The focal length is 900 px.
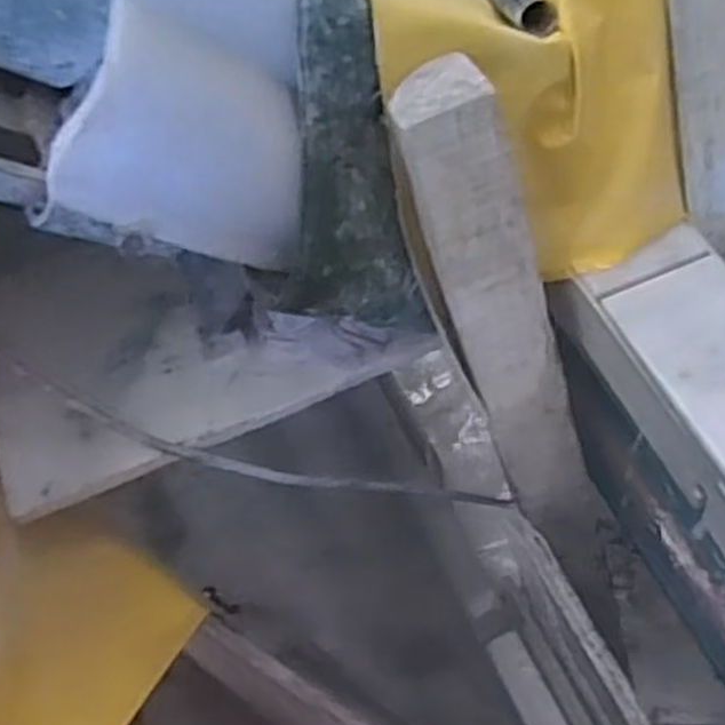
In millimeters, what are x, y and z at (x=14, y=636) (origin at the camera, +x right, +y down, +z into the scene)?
(-260, 207, 690)

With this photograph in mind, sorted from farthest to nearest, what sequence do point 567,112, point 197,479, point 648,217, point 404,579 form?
point 197,479, point 404,579, point 648,217, point 567,112

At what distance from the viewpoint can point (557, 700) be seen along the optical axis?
1.066 metres

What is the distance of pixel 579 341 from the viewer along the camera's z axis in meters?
0.722

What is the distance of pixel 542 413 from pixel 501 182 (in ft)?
0.765

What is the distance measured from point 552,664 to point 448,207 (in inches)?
27.68

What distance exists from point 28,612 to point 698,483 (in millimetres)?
522

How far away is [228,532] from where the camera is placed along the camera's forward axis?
5.235 feet

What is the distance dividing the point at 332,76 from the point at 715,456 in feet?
1.167

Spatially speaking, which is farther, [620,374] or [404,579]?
[404,579]

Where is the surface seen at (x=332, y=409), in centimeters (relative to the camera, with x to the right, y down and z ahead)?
(-4.5, 7.8, 144.4)

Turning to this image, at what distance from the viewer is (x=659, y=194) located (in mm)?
690

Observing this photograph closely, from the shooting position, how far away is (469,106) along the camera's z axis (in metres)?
0.552

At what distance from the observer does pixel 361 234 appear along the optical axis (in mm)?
614

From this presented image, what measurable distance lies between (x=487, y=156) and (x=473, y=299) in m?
0.117

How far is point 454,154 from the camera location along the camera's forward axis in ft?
1.864

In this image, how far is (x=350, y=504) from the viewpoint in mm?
1526

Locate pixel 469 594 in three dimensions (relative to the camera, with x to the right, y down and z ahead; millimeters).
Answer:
(150, 320, 1212)

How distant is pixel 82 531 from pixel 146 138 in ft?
1.440

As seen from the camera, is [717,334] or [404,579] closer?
[717,334]

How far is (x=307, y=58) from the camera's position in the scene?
55.8 cm

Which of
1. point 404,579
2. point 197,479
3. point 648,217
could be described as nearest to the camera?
point 648,217

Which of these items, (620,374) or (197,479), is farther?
(197,479)
